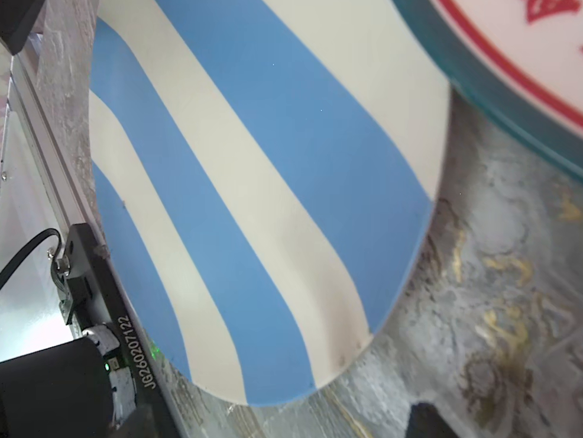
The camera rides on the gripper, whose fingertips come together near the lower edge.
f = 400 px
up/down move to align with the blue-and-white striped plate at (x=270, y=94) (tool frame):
6 cm up.
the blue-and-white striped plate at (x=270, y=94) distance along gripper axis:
7 cm.
